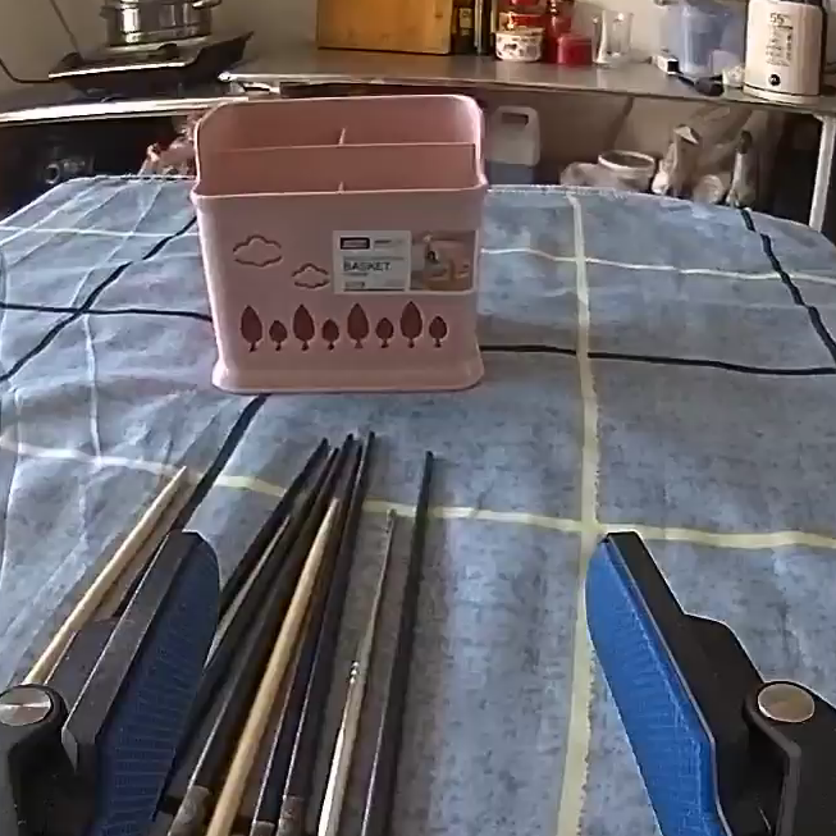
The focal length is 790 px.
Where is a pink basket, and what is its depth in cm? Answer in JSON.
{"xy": [334, 211], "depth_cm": 37.6}
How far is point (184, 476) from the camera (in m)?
0.349
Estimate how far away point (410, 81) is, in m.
1.319
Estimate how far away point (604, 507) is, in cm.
32.5
